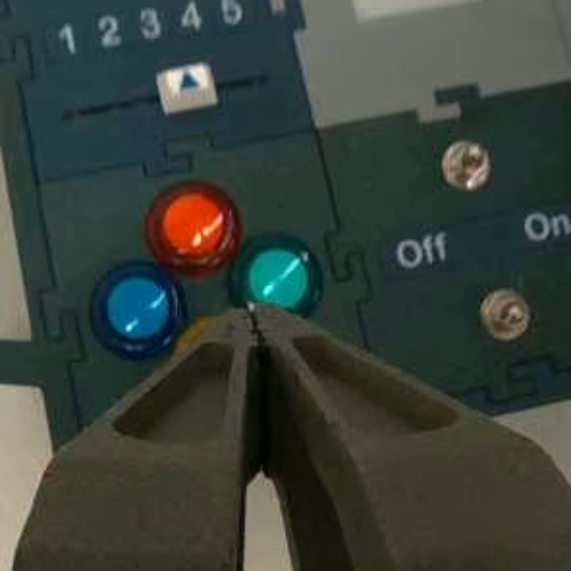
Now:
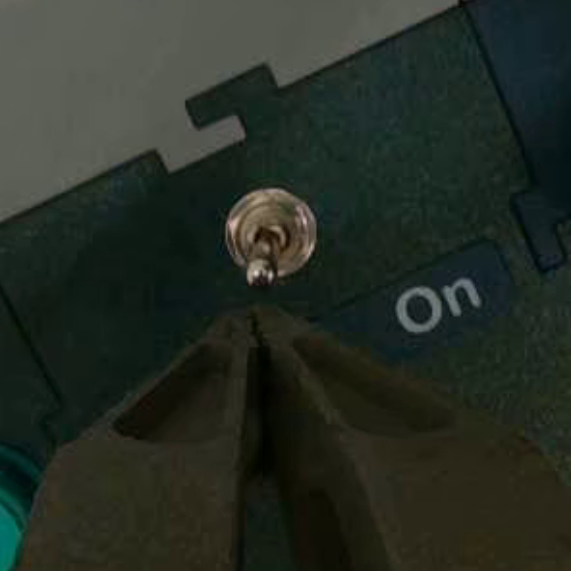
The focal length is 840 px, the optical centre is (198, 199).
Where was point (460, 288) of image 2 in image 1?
[560, 220]
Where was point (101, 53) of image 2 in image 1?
[398, 59]
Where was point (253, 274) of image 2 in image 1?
[454, 183]
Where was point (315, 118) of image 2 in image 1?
[497, 115]
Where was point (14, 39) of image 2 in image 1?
[359, 42]
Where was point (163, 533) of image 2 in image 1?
on the gripper
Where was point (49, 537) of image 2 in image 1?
on the gripper
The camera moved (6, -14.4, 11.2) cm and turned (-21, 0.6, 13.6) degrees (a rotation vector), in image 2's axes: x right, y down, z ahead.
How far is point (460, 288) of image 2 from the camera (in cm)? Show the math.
Match in image 1: (560, 220)
Lens distortion: small
Corrected for the turn = (560, 220) rotated by (21, -0.6, -13.6) degrees = (534, -191)
Shift in y = -191 - 288 = -479 px
Pixels from centre = -191 - 199 = -390 px
Depth = (focal length × move down - pixels from centre × move ahead) / shift = (840 × (-14.4) - (-390) × 11.2) / (-479) = (-12096 - (-4368)) / (-479) = -7728 / (-479) = 16.1 cm
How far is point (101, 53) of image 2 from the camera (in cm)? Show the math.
Match in image 1: (398, 59)
Lens distortion: small
Corrected for the turn = (398, 59) rotated by (21, -0.6, -13.6) degrees = (334, -344)
Shift in y = -344 - 53 = -397 px
Pixels from centre = -344 - 199 = -543 px
Depth = (focal length × move down - pixels from centre × move ahead) / shift = (840 × (-14.4) - (-543) × 11.2) / (-397) = (-12096 - (-6081.6)) / (-397) = -6014.4 / (-397) = 15.1 cm
